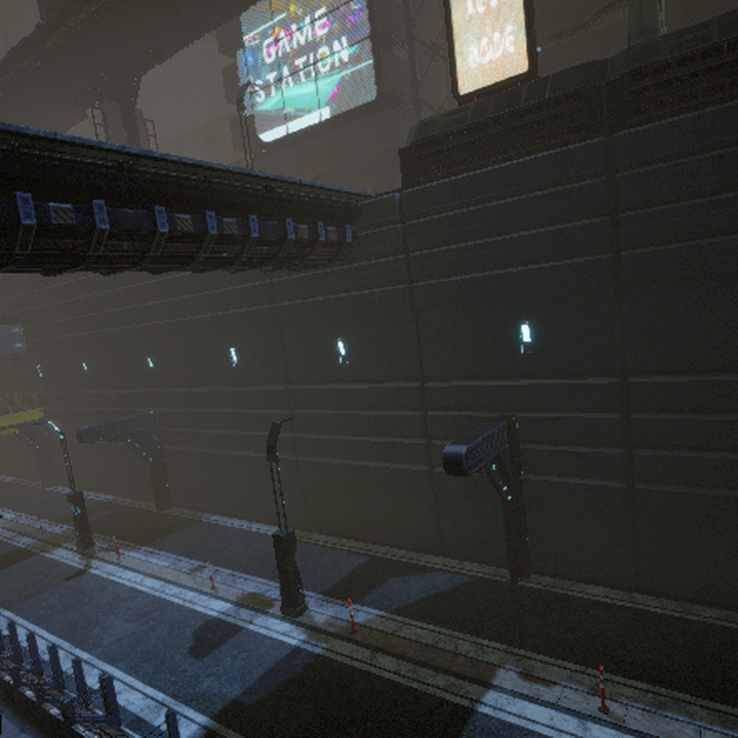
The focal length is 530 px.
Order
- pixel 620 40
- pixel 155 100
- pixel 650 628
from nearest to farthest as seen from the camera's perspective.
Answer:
pixel 650 628, pixel 620 40, pixel 155 100

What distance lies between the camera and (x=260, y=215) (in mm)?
14332

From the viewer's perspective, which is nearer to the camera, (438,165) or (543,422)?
(543,422)

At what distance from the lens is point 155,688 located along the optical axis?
12.9 metres

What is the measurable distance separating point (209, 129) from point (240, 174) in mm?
33799

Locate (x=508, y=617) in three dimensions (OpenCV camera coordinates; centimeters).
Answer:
(371, 659, 1396)

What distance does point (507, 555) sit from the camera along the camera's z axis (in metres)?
16.1

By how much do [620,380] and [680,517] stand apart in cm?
373

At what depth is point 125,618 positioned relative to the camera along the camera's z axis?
16337 mm

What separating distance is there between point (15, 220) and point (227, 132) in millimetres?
38249

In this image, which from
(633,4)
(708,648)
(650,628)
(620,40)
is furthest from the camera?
(620,40)

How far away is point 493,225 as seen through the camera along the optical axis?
49.0 feet

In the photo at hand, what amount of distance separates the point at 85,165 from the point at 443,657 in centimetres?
1362

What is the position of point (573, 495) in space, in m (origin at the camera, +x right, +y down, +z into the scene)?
(5.74, 3.56, 14.81)

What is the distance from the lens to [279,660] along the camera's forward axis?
1336cm

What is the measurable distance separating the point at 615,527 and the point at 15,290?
118ft

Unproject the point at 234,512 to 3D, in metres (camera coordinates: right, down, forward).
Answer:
(-6.10, 6.51, 24.04)

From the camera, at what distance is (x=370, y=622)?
14542 mm

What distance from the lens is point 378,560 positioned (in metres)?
18.1

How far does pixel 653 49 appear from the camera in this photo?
507 inches

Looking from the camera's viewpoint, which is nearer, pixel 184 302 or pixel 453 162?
pixel 453 162

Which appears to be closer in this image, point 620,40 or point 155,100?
point 620,40

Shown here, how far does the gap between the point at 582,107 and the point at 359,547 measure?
1547cm
